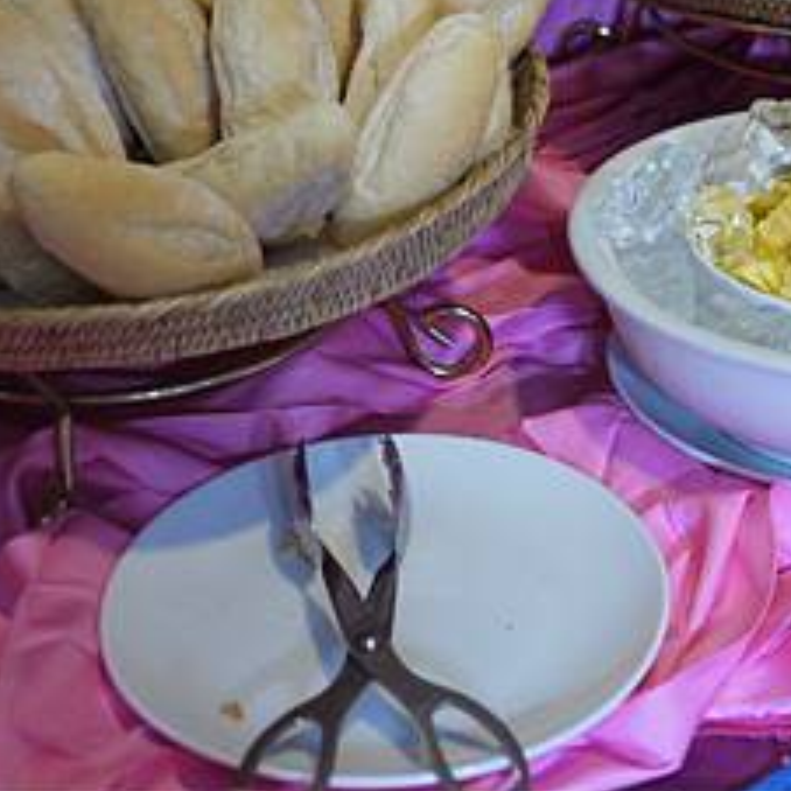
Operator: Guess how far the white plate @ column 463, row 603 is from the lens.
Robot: Around 51.3 inches.
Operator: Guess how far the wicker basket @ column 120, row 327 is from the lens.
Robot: Around 51.0 inches.
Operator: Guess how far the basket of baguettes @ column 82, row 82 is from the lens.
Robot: Around 54.6 inches.
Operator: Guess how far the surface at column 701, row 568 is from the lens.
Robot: Around 54.2 inches.
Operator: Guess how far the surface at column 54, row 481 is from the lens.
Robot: Around 55.7 inches.
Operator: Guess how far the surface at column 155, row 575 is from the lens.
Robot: Around 51.9 inches.
